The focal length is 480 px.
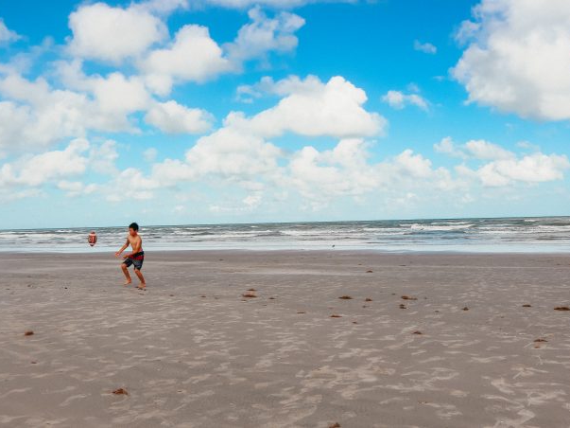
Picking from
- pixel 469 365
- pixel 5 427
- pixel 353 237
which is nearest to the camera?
pixel 5 427

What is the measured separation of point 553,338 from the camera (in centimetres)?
769

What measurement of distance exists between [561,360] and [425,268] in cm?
1376

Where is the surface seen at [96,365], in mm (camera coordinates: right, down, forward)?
(-2519, 2033, 6451)

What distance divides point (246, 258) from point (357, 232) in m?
44.6

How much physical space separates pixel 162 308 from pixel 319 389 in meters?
6.45

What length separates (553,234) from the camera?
50.8m

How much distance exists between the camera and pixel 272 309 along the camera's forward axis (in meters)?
10.8

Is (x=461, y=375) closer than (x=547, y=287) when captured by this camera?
Yes

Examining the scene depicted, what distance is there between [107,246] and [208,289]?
3315 cm

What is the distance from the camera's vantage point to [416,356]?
6751 mm

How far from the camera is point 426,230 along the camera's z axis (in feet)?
227

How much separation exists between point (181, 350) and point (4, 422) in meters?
2.85

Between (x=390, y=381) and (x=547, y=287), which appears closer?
(x=390, y=381)

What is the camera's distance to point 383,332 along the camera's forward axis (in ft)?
27.2

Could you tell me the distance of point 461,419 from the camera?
460cm

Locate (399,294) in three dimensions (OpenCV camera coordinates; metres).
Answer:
(3.03, 2.14, 12.82)

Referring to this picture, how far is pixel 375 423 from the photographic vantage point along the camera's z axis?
4541 millimetres

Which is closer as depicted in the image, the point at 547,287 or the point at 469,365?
the point at 469,365

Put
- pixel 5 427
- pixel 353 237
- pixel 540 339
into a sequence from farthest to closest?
pixel 353 237
pixel 540 339
pixel 5 427

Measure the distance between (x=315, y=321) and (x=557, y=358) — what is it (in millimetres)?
4206

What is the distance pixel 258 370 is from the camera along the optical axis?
20.4ft

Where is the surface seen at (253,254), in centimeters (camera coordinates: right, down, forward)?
(-202, 261, 3131)
